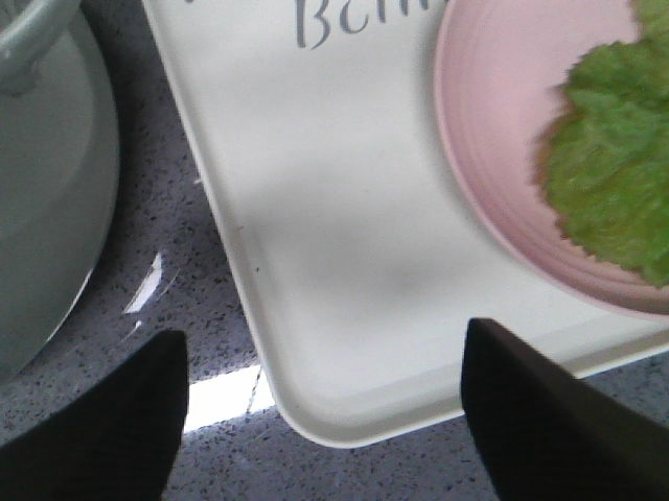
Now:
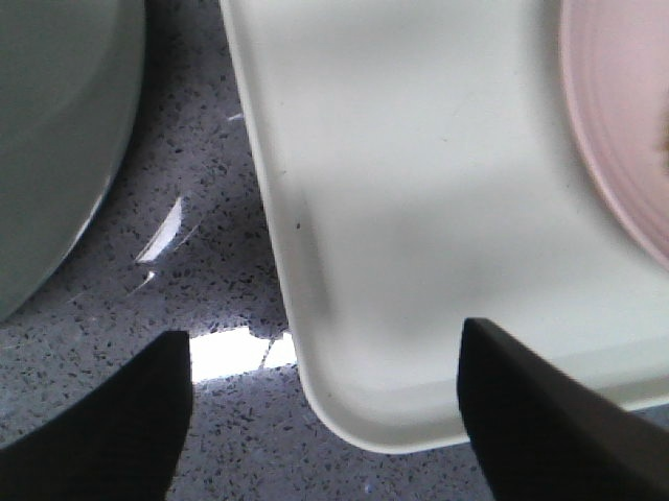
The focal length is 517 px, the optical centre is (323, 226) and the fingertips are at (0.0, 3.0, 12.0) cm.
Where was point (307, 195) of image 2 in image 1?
[262, 243]
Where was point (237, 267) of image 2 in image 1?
[211, 308]
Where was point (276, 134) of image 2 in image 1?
[231, 197]
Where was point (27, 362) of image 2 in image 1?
[40, 405]
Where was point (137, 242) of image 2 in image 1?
[125, 296]
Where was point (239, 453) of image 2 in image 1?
[227, 464]
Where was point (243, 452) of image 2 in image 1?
[230, 463]
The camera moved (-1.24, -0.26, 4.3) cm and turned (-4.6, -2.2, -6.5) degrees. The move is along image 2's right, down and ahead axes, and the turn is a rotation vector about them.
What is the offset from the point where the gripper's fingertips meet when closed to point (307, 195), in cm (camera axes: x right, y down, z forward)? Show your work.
Match in image 1: (262, 243)
Lens distortion: small
Corrected for the turn = (262, 243) rotated by (4.6, 2.2, 6.5) degrees = (283, 196)
Parallax in x = 283 - 307 = -24 px
Pixels from centre = 283 - 323 = -40 px
Depth = (focal length · move right - pixels from centre · move ahead) / parallax = (517 · (-1.24) - (-40) · 4.3) / (-24) = (-641.08 - (-172)) / (-24) = -469.08 / (-24) = 19.5 cm
Right of the camera = (x - centre x) · depth / focal length = (307 - 323) · 19.5 / 517 = -0.6 cm
Down from the camera = (y - centre y) · depth / focal length = (195 - 226) · 19.5 / 517 = -1.2 cm
From the fingertips = (right, down, depth) - fingertips = (-0.6, -1.2, 19.5) - (0.0, 3.0, 12.0) = (-0.6, -4.2, 7.5) cm
If I closed now, would that point be between the fingertips? no
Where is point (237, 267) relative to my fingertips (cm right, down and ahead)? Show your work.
Match in image 1: (211, 308)
Lens distortion: small
Corrected for the turn = (211, 308) rotated by (4.6, 2.2, 6.5) degrees = (226, 254)
Parallax in y = 254 - 267 = -13 px
Pixels from centre = 254 - 226 = 28 px
Depth = (focal length · move down - pixels from centre · move ahead) / parallax = (517 · (-0.26) - 28 · 4.3) / (-13) = (-134.42 - 120.4) / (-13) = -254.82 / (-13) = 19.6 cm
Right of the camera = (x - centre x) · depth / focal length = (237 - 323) · 19.6 / 517 = -3.3 cm
Down from the camera = (y - centre y) · depth / focal length = (267 - 226) · 19.6 / 517 = 1.6 cm
From the fingertips = (right, down, depth) - fingertips = (-3.3, 1.6, 19.6) - (0.0, 3.0, 12.0) = (-3.3, -1.4, 7.6) cm
If I closed now, would that point be between the fingertips? no
